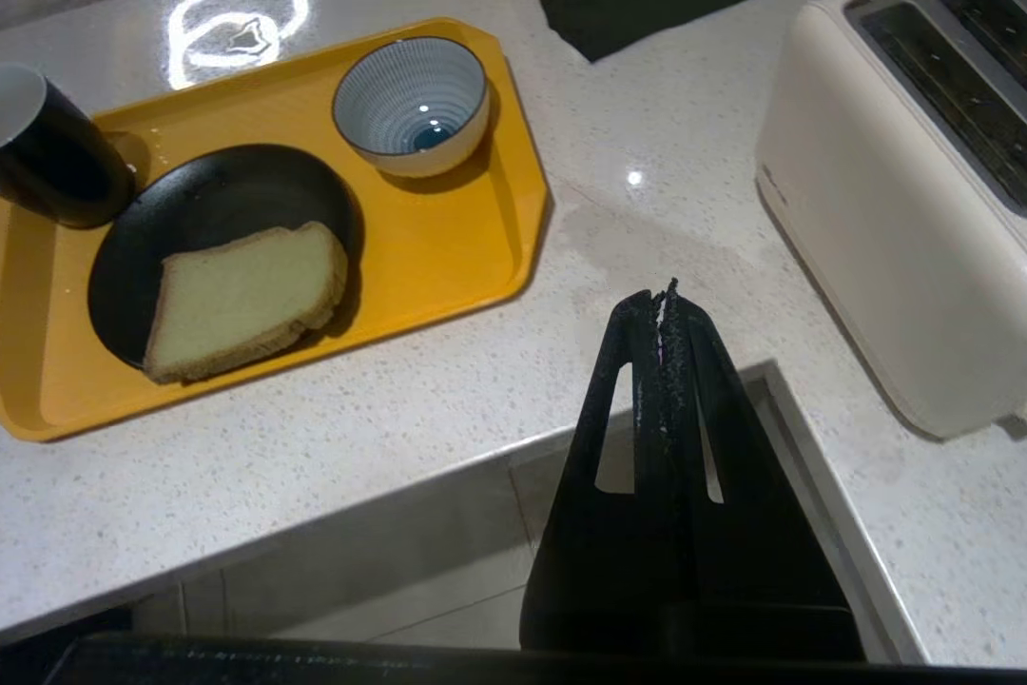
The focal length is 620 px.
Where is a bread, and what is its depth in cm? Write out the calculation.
Location: (250, 291)
Edges: (152, 326), (346, 273)
Size in pixels = sqrt((346 - 152)^2 + (326 - 273)^2) = 201 px
True size: about 13.4 cm
Depth = focal length * true size / size in pixels = 620 * 13.4 / 201 = 41.3 cm
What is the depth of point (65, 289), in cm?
46.9
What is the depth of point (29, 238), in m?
0.475
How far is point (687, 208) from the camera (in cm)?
45.8
